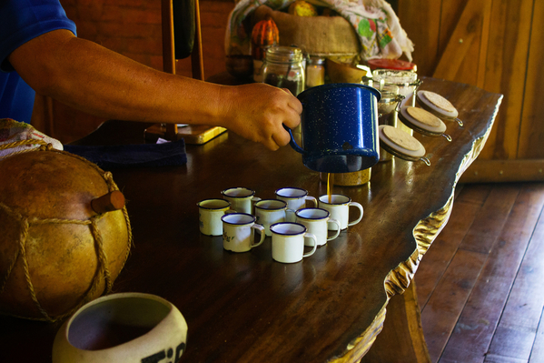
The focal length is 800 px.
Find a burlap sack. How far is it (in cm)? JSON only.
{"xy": [313, 33], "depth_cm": 192.5}
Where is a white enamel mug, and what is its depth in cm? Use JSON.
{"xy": [290, 242], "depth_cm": 106.1}
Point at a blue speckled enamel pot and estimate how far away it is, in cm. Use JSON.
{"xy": [339, 127], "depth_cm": 112.4}
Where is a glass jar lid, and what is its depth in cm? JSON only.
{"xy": [423, 122], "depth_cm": 148.6}
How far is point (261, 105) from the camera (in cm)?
114.5
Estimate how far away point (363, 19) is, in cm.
196.8
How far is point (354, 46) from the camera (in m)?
1.988
